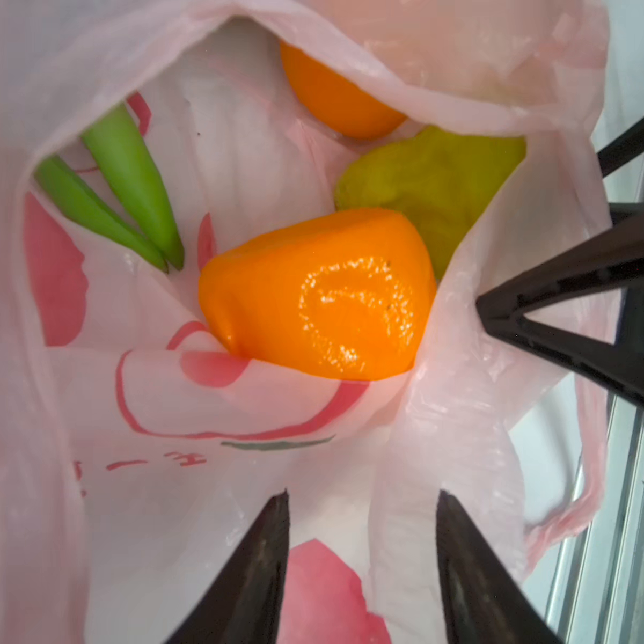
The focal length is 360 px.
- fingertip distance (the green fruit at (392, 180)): 4.6 inches
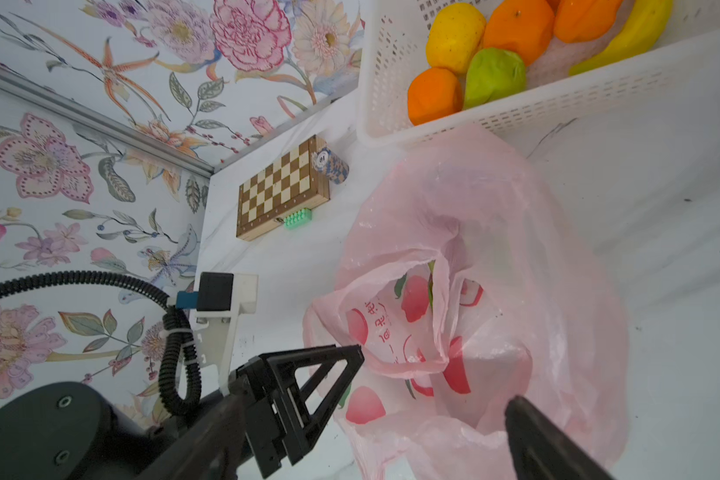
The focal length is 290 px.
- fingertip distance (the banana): 15.8 inches
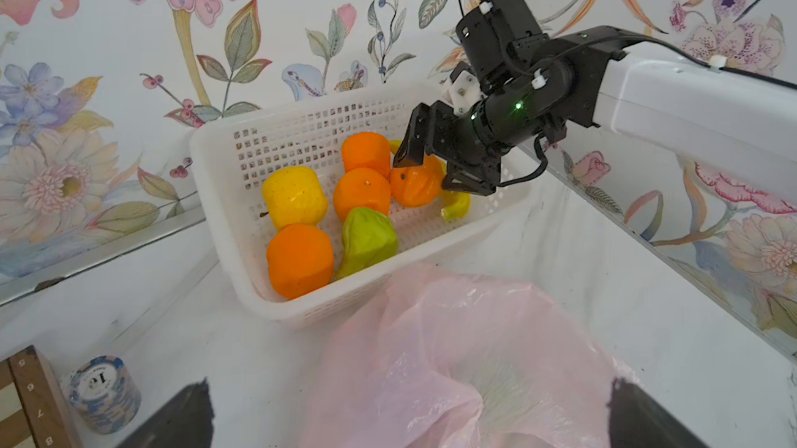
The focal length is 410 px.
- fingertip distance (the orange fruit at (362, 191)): 16.1 inches
